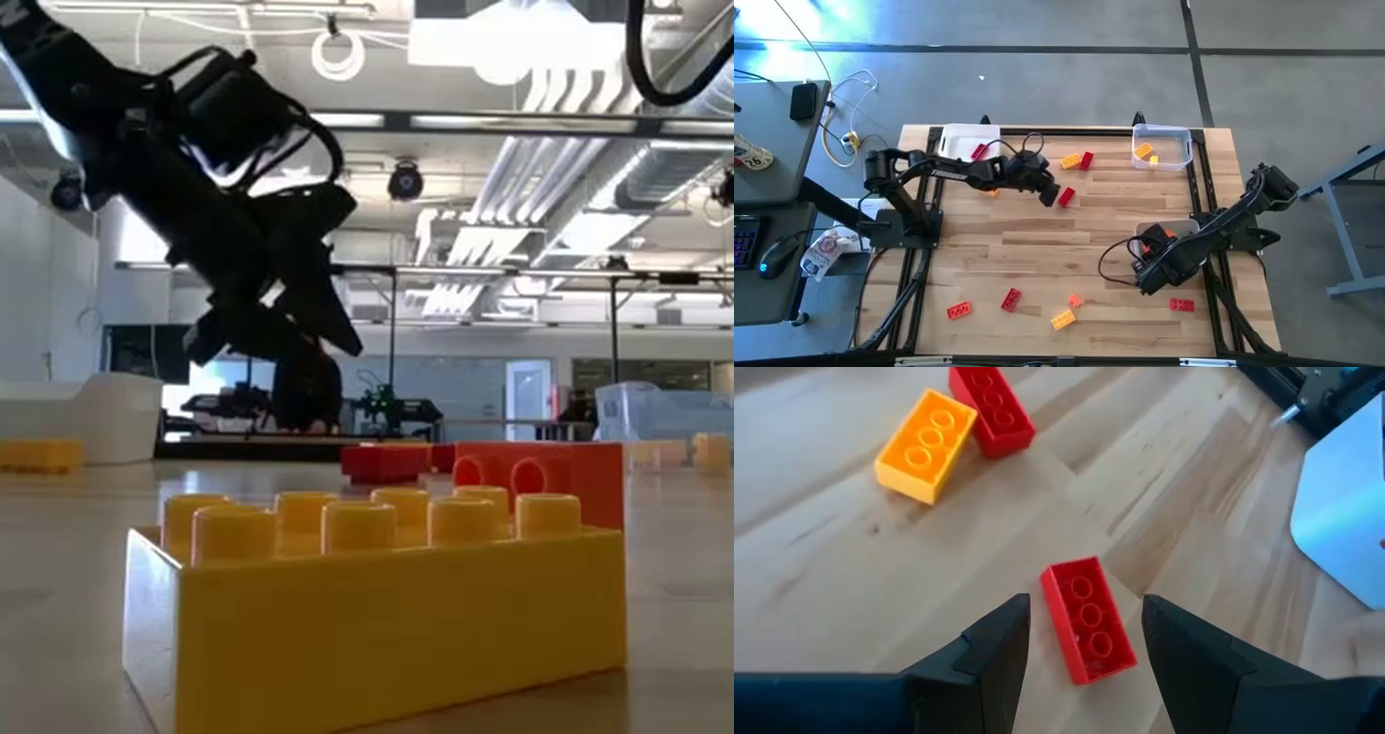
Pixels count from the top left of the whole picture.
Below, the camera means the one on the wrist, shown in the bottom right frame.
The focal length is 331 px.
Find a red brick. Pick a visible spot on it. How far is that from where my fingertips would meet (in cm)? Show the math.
Where the fingertips would meet: pixel (1092, 610), depth ≈ 11.0 cm
Red brick: pixel (1088, 620), depth ≈ 18.3 cm
Forward = object depth - fingertip depth = 18.3 - 11.0 = 7.3 cm
Right of the fingertips ≈ 0.5 cm
Down from the fingertips ≈ 1.8 cm
Total distance = √(forward² + right² + down²) = √(7.3² + 0.5² + 1.8²) = 7.5 cm
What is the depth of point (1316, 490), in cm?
31.6
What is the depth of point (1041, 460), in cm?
23.7
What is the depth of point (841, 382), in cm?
20.4
